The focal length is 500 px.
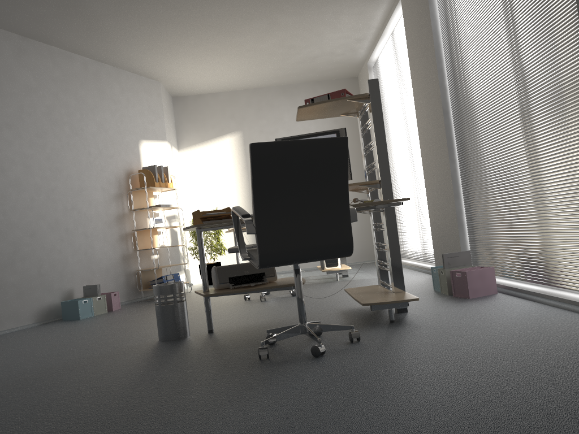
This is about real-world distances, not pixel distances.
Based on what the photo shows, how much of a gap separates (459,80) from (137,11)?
125 inches

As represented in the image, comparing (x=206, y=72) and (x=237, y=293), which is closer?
(x=237, y=293)

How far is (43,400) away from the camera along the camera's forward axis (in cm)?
222

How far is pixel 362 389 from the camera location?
1.86 meters

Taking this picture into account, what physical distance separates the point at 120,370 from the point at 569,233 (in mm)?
2582

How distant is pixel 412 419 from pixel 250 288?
187 cm

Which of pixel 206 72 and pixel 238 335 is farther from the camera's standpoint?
pixel 206 72

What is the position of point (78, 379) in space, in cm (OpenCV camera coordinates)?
(-107, 82, 254)

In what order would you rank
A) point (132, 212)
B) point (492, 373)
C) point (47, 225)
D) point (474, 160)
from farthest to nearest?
point (132, 212) > point (47, 225) > point (474, 160) > point (492, 373)

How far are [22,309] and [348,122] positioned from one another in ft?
17.5

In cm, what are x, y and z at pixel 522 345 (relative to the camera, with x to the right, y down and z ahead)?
(101, 56, 219)

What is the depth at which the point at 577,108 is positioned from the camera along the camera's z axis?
8.65 ft

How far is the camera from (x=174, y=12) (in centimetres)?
511

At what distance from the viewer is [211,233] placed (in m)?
7.54

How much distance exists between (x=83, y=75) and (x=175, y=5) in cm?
167

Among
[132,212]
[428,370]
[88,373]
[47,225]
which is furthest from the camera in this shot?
[132,212]

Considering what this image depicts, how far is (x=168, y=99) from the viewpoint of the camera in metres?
7.66

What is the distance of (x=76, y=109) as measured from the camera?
5759mm

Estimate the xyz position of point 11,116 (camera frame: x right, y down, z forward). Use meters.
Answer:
(-2.78, -1.01, 5.01)

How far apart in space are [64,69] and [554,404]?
19.0 ft

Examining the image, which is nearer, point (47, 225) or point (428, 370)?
point (428, 370)

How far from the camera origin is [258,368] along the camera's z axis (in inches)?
91.7

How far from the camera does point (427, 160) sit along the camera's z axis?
5.04 metres
